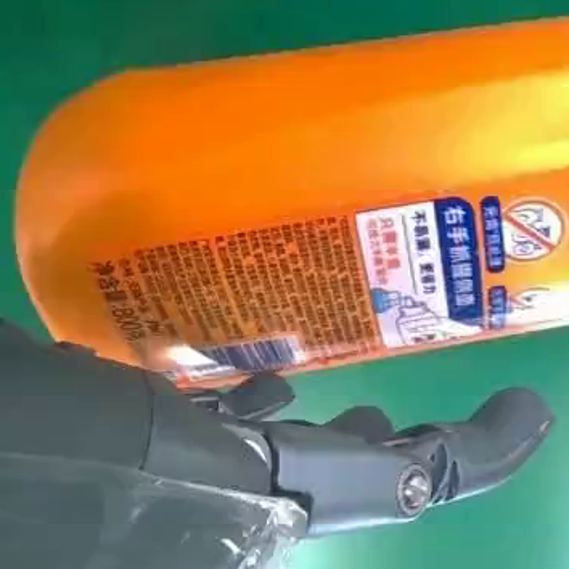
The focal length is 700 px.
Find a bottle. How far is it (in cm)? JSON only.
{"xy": [306, 209], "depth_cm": 15.0}
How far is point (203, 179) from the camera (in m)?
0.149
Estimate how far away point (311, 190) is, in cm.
14.9
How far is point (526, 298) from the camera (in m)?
0.166
